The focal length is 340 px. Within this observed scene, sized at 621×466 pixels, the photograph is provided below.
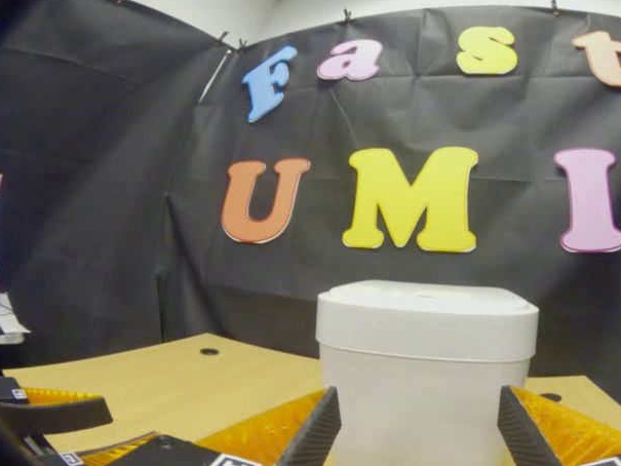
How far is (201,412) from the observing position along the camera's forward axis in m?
0.51

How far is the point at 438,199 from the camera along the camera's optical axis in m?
0.78

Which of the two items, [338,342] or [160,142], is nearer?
[338,342]

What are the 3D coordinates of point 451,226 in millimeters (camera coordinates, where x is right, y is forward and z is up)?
(344, 754, 21)

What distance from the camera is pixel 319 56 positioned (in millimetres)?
1083

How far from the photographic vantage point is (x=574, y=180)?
23.16 inches

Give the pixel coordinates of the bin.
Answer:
(424, 403)

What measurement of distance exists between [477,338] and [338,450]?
202 mm

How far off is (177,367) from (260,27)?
177.4cm

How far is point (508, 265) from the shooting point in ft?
2.17

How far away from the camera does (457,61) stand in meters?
0.82

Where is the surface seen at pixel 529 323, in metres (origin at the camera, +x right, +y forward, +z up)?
(0.170, 0.209, -0.084)

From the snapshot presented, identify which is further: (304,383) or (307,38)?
(307,38)

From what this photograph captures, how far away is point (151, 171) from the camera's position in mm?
1123

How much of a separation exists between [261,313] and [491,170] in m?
0.79

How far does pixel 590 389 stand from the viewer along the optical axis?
1.519 ft

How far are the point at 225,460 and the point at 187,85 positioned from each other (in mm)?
1490

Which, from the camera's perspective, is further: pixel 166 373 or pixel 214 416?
pixel 166 373
